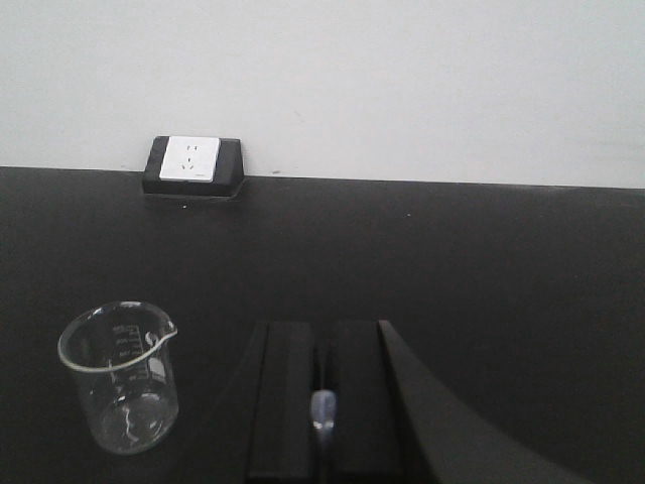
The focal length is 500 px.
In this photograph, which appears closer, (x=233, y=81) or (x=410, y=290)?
(x=410, y=290)

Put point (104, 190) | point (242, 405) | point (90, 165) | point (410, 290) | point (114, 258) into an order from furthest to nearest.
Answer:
point (90, 165)
point (104, 190)
point (114, 258)
point (410, 290)
point (242, 405)

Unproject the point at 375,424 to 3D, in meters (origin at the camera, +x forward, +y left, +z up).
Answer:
(0.085, -0.009, -0.034)

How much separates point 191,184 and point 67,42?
298mm

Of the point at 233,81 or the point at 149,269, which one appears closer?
the point at 149,269

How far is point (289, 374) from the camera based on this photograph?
0.315ft

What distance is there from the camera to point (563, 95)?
76.8cm

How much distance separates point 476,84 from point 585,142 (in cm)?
20.4

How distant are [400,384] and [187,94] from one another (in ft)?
2.632

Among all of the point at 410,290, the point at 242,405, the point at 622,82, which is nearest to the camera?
the point at 242,405

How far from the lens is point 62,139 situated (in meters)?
0.874

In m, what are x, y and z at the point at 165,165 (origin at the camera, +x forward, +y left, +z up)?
(0.811, 0.256, 0.099)

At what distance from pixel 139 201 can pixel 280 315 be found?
0.374m

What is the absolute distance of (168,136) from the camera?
84.5 cm

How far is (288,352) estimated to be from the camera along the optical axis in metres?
0.103

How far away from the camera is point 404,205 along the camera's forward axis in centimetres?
77.0

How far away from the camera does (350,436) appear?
0.082 meters

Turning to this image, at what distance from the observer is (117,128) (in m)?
0.856

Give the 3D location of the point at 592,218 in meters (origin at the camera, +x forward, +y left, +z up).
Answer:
(0.734, -0.394, 0.012)

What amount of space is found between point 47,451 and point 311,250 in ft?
1.182

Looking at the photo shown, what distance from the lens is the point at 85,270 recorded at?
61.3 centimetres

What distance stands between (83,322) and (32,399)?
0.378 feet

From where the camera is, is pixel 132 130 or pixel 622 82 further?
pixel 132 130
